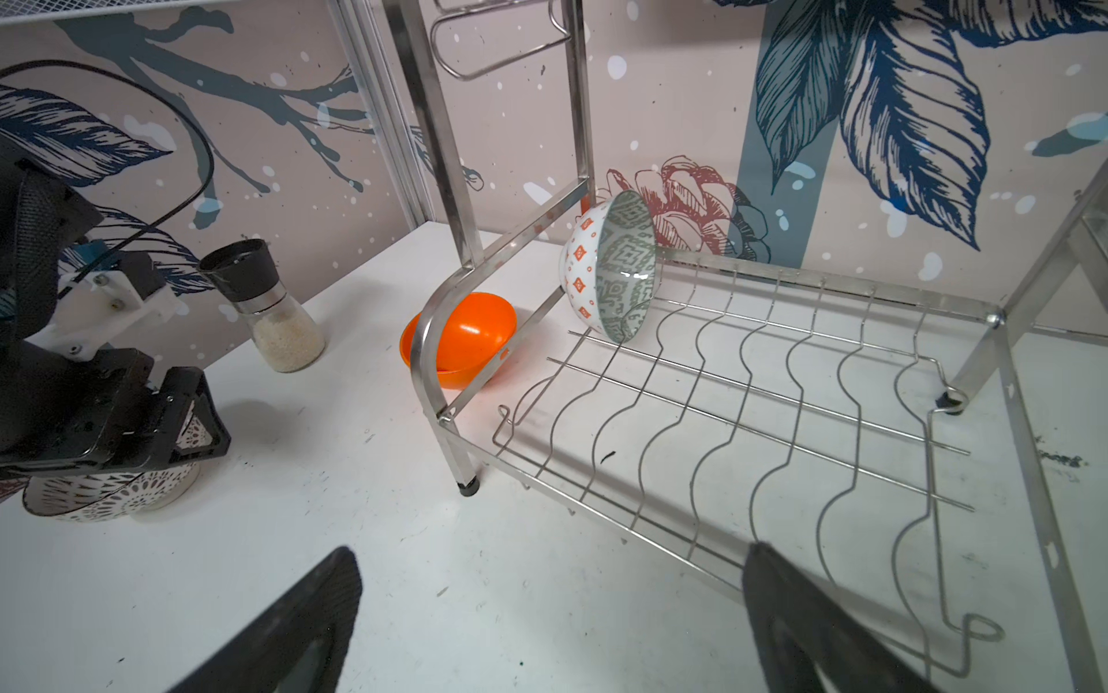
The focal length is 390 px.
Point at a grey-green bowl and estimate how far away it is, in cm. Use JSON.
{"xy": [618, 270], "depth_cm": 38.1}
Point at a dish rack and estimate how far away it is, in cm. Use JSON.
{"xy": [445, 151], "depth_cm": 21.4}
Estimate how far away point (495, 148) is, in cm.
60.5
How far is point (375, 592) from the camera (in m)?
0.27
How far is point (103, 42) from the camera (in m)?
0.40
